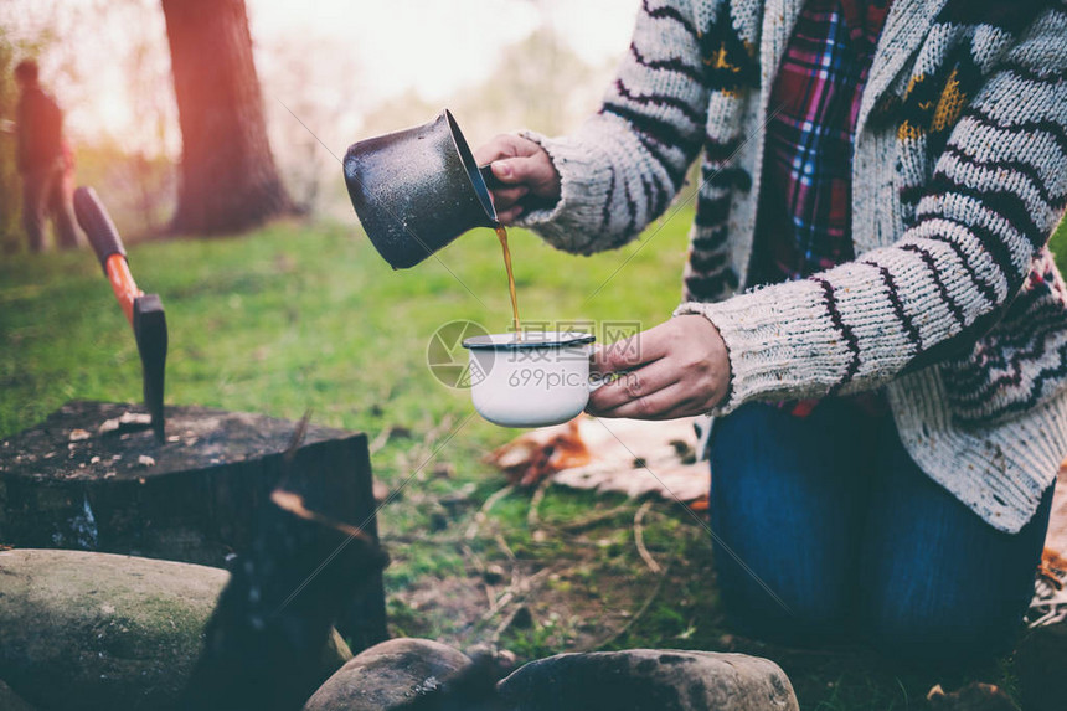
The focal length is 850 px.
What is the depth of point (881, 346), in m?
0.591
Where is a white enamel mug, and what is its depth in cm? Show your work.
Location: (530, 377)
Edge pixels: (470, 380), (598, 380)
Apparent size = 598 - 470 = 128 px
Physical size ≈ 9.1 cm
Depth = focal length × physical size / apparent size = 850 × 9.1 / 128 = 60.4 cm
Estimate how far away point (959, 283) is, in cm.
59.2
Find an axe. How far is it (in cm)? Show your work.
Location: (129, 299)
Edge pixels: (87, 187), (164, 438)
Apparent size = √((164 - 87)² + (438 - 187)²) = 263 px
Physical size ≈ 24.8 cm
Depth = focal length × physical size / apparent size = 850 × 24.8 / 263 = 80.2 cm
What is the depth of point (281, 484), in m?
0.744
